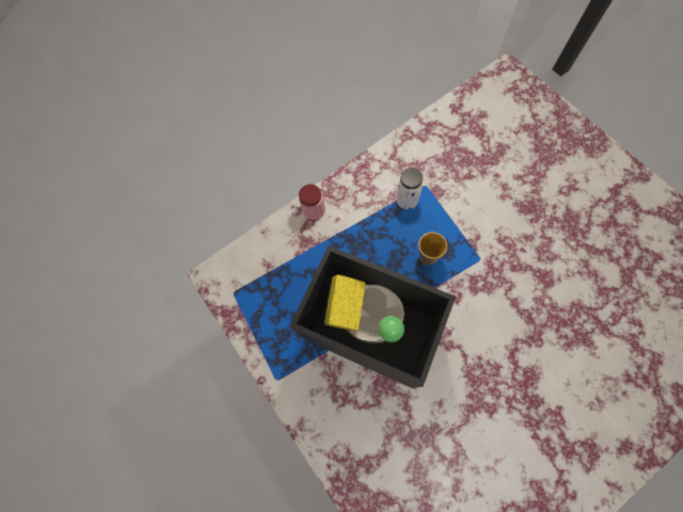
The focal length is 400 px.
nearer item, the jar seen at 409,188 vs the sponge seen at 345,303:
the sponge
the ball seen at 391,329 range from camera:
86.1 centimetres
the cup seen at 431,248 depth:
111.7 centimetres
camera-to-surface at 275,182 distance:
206.8 centimetres
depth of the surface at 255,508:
159.7 centimetres
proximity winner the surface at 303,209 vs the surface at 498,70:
the surface at 303,209
